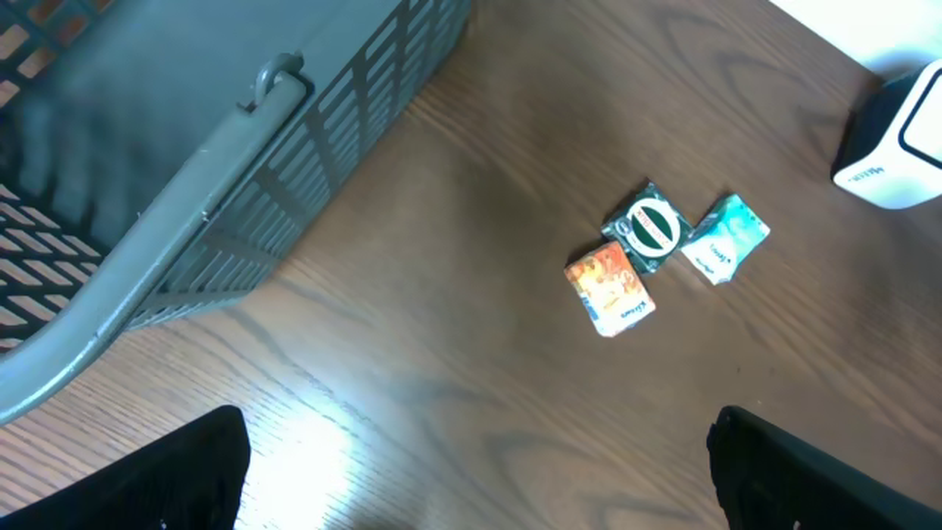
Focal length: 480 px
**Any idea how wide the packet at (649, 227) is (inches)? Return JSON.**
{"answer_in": 2.5}

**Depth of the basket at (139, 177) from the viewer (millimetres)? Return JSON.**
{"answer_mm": 406}

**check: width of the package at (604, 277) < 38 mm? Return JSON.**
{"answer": false}

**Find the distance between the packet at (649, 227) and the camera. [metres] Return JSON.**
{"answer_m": 0.449}

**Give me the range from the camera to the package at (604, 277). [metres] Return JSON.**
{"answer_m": 0.429}

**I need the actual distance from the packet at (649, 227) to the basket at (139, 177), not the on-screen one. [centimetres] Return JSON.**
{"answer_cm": 45.7}

